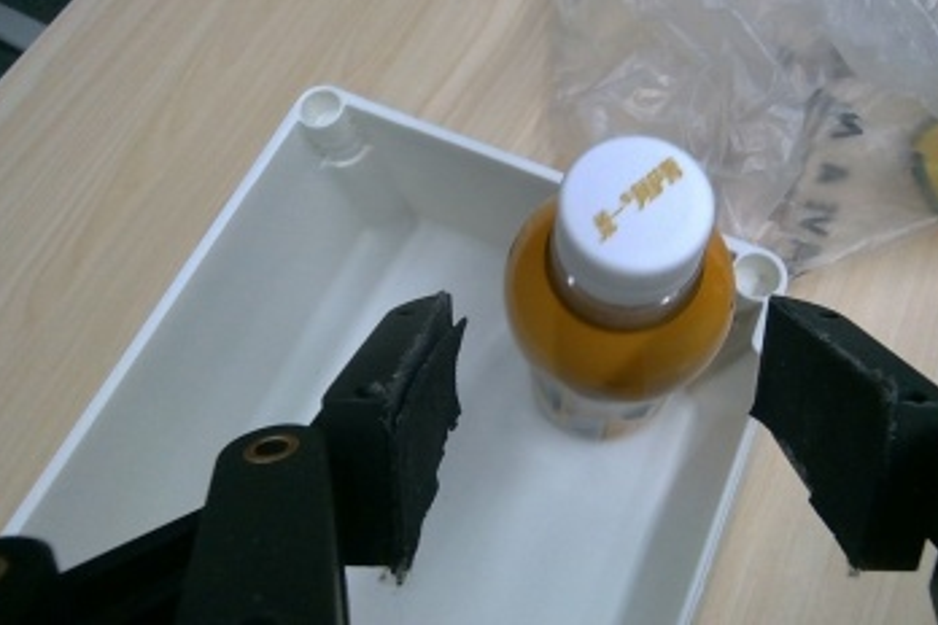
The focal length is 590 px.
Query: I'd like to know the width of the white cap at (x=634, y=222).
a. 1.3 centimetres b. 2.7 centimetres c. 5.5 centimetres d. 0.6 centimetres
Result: b.
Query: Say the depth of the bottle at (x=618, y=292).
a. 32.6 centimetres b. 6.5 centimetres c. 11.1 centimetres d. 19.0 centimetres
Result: c.
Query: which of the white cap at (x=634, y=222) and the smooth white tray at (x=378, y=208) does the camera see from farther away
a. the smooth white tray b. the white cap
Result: a.
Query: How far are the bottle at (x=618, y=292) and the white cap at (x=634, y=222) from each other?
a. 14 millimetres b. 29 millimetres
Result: a.
